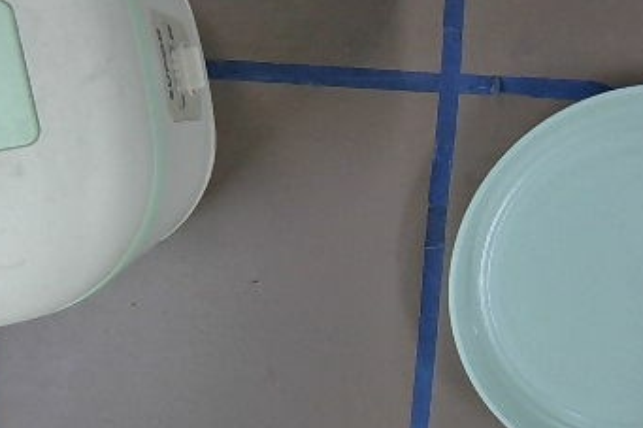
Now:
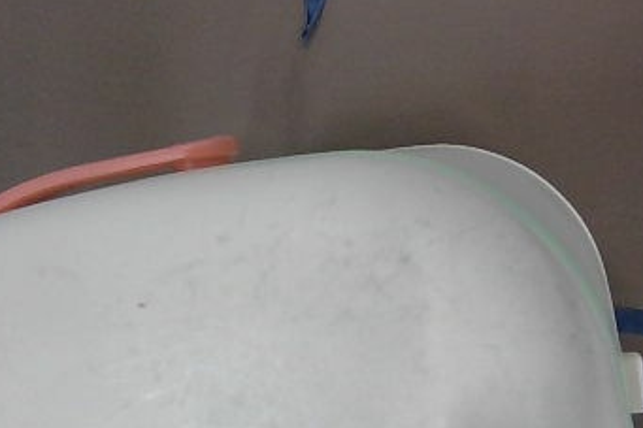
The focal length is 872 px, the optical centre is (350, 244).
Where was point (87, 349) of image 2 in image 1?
out of view
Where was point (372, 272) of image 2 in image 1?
out of view
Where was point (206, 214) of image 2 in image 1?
out of view
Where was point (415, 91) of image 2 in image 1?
out of view
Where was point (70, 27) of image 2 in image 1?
out of view
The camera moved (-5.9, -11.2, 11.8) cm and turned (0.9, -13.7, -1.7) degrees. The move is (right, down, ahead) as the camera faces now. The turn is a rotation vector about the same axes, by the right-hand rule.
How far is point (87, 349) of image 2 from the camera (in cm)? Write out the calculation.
Same point in image 1: out of view, so can't triangulate
Depth by eye ≈ 18.4 cm
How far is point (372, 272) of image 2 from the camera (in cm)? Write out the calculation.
Same point in image 1: out of view, so can't triangulate
Depth by eye ≈ 16.7 cm
